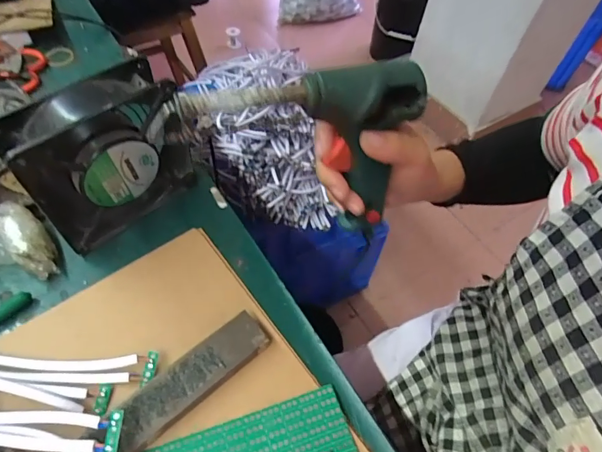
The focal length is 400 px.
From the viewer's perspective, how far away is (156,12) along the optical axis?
1.098 m

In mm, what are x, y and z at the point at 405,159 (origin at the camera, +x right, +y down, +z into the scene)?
(78, -50, 301)

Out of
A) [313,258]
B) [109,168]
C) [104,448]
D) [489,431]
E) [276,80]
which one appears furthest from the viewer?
[313,258]

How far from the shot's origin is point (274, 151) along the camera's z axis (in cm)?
65.1

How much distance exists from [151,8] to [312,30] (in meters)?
1.350

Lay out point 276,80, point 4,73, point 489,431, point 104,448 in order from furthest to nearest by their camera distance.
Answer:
1. point 276,80
2. point 4,73
3. point 489,431
4. point 104,448

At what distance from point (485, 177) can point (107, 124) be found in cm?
36.4

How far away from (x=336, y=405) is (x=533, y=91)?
1.731 m

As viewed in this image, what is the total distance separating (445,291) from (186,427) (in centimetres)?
118.3

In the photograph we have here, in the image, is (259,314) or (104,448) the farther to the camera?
(259,314)

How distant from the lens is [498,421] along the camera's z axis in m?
0.325

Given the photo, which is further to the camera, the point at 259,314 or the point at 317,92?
the point at 259,314

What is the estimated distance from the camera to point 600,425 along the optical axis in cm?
20.2

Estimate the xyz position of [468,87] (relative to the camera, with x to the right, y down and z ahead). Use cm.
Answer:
(75.0, -61.8, 180.2)

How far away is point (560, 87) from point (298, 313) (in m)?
2.164

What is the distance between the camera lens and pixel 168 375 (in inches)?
10.37

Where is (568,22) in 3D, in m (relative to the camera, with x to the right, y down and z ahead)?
(0.839, -0.639, 1.265)

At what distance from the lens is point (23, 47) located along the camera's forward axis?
478 mm

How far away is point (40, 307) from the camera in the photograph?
306mm

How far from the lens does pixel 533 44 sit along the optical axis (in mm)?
1251

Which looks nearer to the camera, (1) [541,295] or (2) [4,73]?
(1) [541,295]

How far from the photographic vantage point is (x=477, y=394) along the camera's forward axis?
1.144 ft

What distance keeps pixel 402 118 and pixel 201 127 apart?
0.368 m
